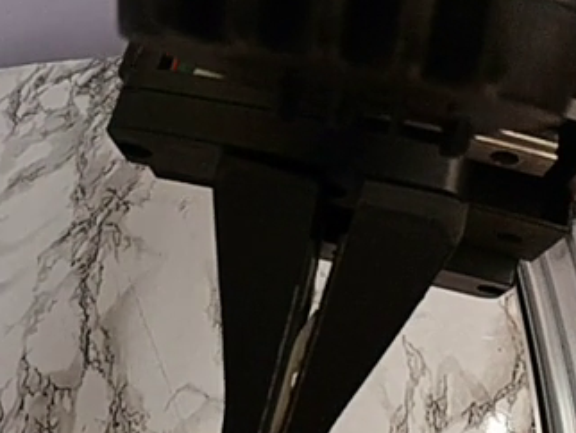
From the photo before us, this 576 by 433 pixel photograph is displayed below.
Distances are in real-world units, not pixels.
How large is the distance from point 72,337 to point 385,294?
0.36m

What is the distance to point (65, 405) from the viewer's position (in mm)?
378

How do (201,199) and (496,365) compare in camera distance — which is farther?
(201,199)

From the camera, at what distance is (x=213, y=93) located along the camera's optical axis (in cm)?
11.6

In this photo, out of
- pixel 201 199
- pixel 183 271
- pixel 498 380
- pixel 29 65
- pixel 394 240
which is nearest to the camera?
pixel 394 240

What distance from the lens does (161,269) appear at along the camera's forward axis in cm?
45.8

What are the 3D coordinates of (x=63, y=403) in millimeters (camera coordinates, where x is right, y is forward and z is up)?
(-152, 379, -128)

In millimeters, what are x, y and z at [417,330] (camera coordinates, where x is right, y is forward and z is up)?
(91, 410, -78)

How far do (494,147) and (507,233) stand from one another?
29 millimetres

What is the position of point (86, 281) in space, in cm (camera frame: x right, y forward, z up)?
(-15.7, 45.2, -5.1)

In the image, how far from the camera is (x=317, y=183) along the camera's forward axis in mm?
110

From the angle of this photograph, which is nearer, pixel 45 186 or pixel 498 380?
pixel 498 380

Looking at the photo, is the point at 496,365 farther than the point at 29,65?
No

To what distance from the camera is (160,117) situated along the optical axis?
0.12 metres

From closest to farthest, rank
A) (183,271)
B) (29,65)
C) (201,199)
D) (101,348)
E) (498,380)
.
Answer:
1. (498,380)
2. (101,348)
3. (183,271)
4. (201,199)
5. (29,65)

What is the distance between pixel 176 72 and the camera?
118 mm

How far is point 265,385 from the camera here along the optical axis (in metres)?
0.11

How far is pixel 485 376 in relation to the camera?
1.252 ft

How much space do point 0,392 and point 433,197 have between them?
38.3cm

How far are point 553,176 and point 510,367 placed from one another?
11.79 inches

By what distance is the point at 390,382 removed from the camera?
0.38m

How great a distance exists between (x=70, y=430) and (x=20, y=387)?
0.06 m

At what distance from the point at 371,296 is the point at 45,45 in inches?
28.77
